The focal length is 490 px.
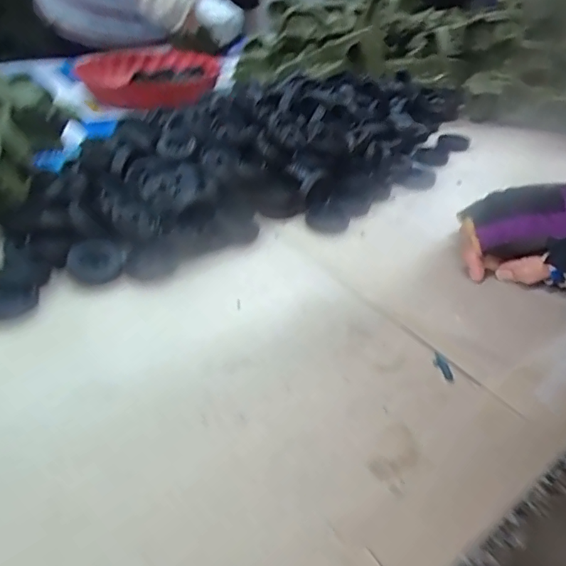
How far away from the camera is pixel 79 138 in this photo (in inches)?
26.95

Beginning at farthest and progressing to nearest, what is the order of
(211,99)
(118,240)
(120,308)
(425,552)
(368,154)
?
(211,99) → (368,154) → (118,240) → (120,308) → (425,552)

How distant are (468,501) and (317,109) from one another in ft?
1.631

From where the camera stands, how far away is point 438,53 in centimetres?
85.1

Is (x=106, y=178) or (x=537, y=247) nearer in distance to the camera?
(x=537, y=247)

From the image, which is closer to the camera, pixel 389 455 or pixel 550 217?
pixel 389 455

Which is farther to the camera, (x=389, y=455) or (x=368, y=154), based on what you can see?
(x=368, y=154)

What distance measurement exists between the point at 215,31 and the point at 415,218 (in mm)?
840

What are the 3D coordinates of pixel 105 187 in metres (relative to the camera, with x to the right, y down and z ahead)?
(-0.167, -0.090, 0.461)

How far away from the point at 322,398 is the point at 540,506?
0.133 m

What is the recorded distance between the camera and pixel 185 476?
0.905 ft

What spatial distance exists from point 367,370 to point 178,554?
16.4cm

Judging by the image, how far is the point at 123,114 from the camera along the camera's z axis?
0.760 m

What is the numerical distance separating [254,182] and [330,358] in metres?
0.231

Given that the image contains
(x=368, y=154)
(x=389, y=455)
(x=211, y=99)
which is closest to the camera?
(x=389, y=455)

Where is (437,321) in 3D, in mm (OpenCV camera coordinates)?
(122, 31, 387)

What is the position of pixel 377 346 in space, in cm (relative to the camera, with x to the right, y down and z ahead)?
(7.0, 4.7, 36.0)

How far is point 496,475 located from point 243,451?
144 millimetres

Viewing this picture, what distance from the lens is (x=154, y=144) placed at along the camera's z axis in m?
0.533

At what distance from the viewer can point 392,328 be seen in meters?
0.381

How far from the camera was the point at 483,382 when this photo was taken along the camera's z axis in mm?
330

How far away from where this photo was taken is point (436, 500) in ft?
0.853

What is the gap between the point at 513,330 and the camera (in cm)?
36.7
